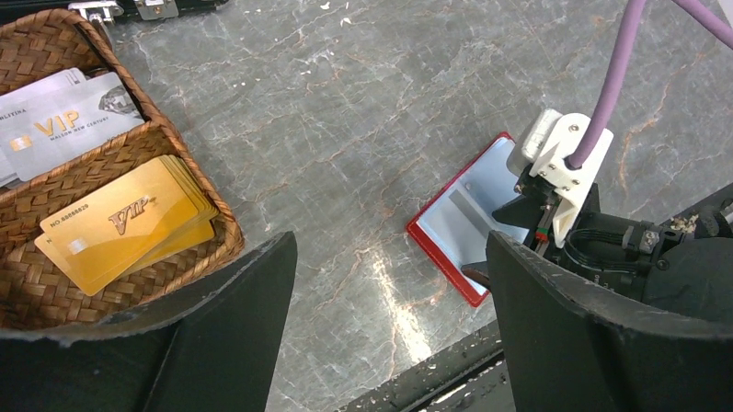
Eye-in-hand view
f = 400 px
How far does the card at [61, 126] sit to either side of the jaws, in meters?

0.237 metres to the left

Distance of the card at [61, 126] from the lens, in meters?

0.282 metres

